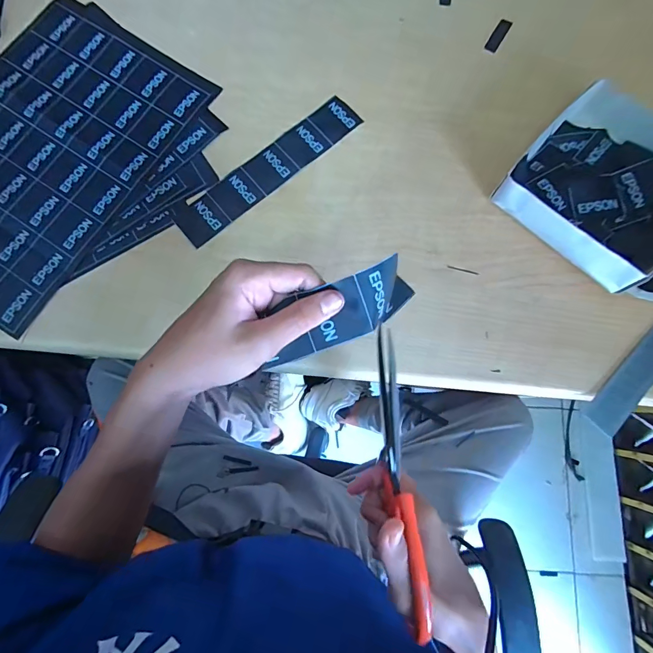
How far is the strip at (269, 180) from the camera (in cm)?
35.7
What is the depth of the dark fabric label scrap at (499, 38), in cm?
38.4
